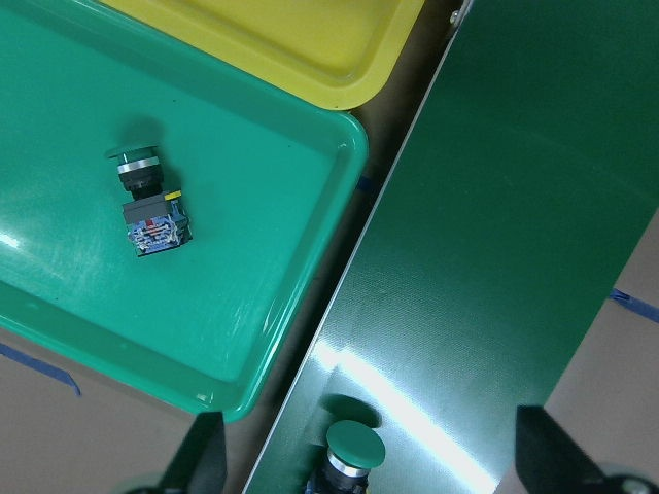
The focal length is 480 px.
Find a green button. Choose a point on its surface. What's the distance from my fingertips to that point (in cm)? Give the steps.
Where the fingertips would meet: at (366, 419), depth ≈ 16.0 cm
Green button: at (353, 442), depth ≈ 30.4 cm
Ahead = object depth - fingertip depth = 30.4 - 16.0 = 14.4 cm
Right of the fingertips ≈ 0.2 cm
Down from the fingertips ≈ 6.6 cm
Straight-line distance = √(ahead² + right² + down²) = √(14.4² + 0.2² + 6.6²) = 15.8 cm
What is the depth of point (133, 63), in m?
0.344
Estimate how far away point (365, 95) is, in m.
0.314
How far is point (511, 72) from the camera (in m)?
0.274
